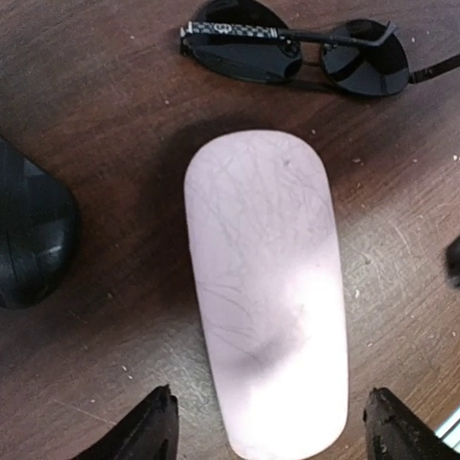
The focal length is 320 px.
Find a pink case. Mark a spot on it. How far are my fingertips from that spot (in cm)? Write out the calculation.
Where the fingertips would meet: at (271, 406), depth ≈ 9.3 cm
Pink case: at (265, 245), depth ≈ 12.2 cm
Forward = object depth − fingertip depth = 12.2 − 9.3 = 2.9 cm
Right of the fingertips ≈ -0.2 cm
Down from the fingertips ≈ -5.0 cm
Straight-line distance = √(forward² + right² + down²) = √(2.9² + (-0.2)² + (-5.0)²) = 5.8 cm
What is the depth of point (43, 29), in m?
0.122
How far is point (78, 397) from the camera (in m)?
0.138
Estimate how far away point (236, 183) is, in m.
0.120
